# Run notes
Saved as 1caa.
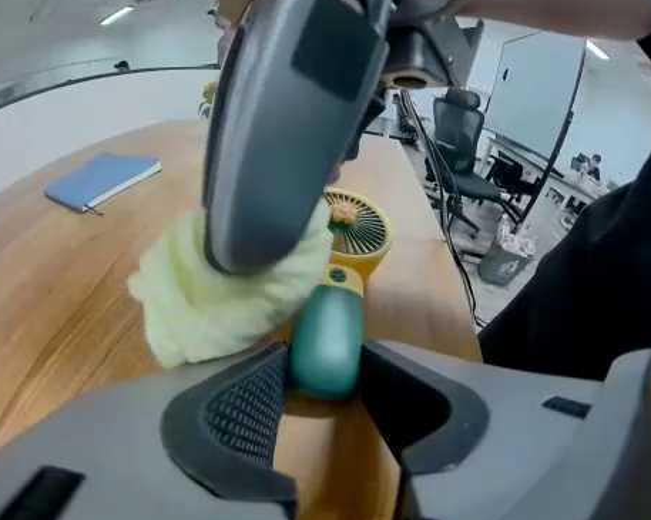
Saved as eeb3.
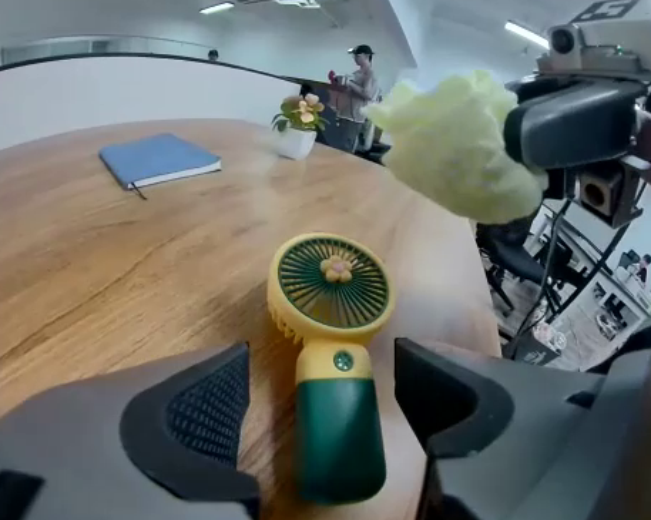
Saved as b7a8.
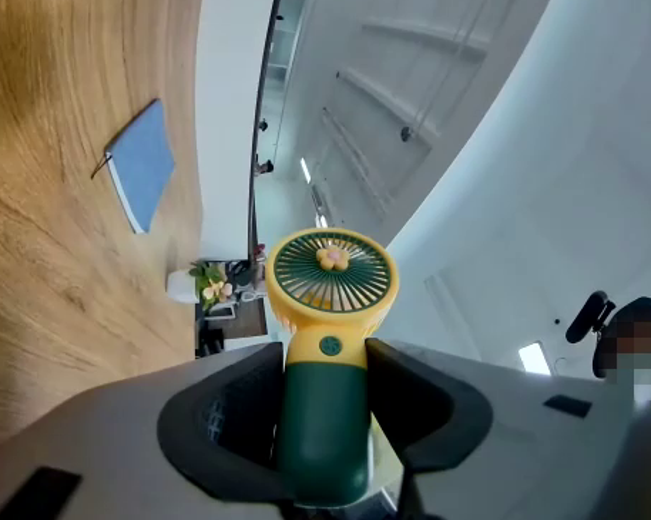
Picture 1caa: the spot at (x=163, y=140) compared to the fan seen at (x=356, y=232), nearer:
the fan seen at (x=356, y=232)
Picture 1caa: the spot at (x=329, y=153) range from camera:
6.1 centimetres
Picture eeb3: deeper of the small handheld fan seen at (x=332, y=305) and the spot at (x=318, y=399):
the small handheld fan seen at (x=332, y=305)
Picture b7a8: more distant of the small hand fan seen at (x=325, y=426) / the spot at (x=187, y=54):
the spot at (x=187, y=54)
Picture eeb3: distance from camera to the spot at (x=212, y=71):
61.6 centimetres
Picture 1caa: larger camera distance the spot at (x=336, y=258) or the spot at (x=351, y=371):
the spot at (x=336, y=258)
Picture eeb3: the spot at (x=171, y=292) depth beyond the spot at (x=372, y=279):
2.2 centimetres
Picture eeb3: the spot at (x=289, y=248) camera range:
10.9 centimetres
